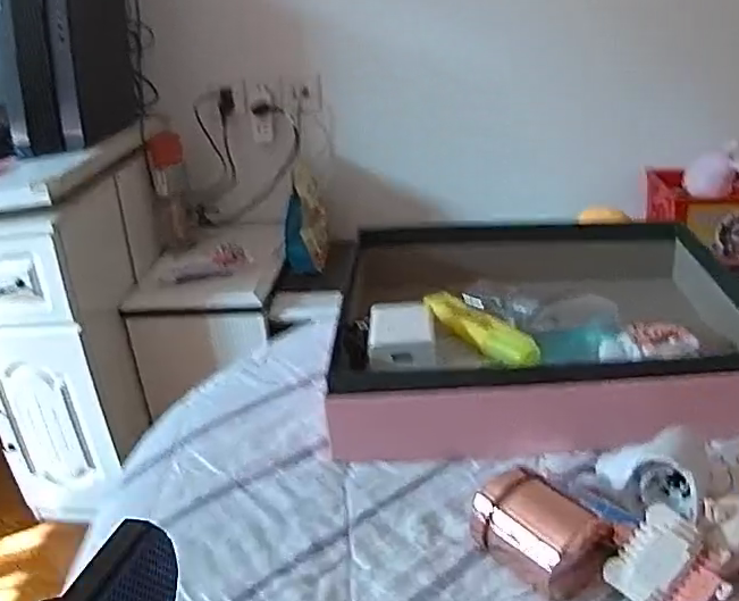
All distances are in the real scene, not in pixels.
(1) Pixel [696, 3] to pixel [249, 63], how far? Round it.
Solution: approximately 1.0 m
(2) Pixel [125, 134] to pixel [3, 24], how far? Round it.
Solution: approximately 0.4 m
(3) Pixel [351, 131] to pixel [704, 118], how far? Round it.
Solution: approximately 0.8 m
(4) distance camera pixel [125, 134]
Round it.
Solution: approximately 1.4 m
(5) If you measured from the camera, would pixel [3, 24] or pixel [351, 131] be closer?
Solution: pixel [3, 24]
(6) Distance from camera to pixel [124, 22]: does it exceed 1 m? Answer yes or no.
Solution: yes
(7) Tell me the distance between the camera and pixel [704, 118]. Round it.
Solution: approximately 1.4 m
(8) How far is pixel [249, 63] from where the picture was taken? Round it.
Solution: approximately 1.5 m
